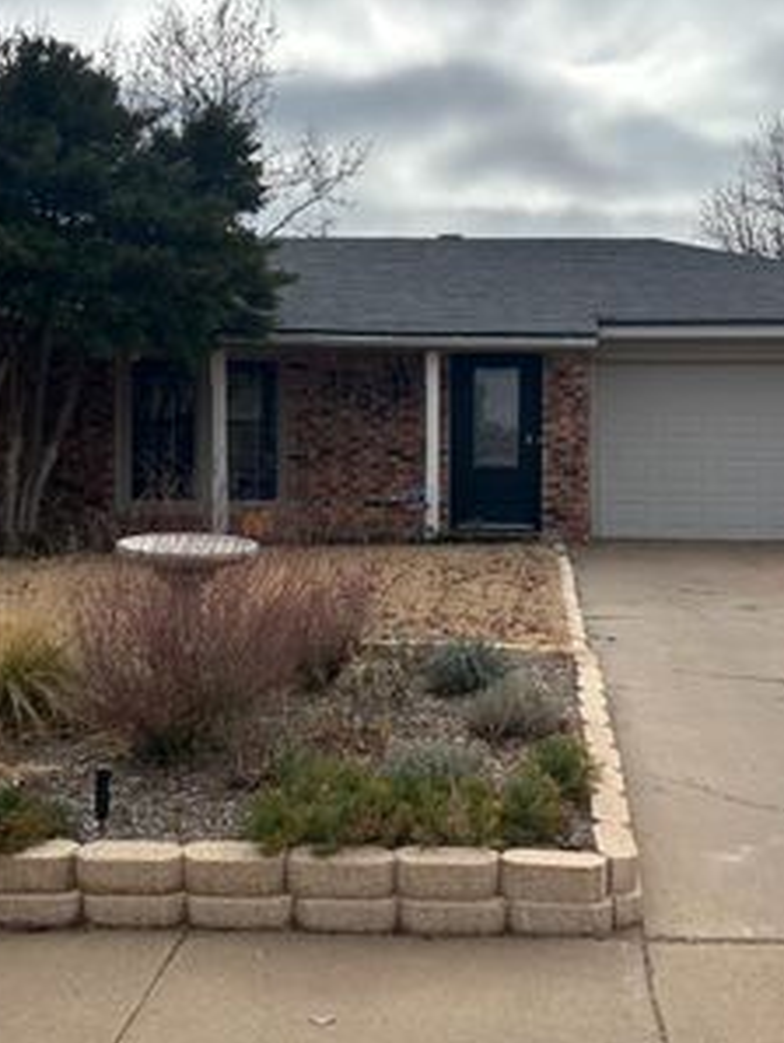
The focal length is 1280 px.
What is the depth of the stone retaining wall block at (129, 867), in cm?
400.8
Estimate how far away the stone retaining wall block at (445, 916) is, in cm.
395.9
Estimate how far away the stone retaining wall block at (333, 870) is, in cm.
398.6
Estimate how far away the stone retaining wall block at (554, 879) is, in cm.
396.3
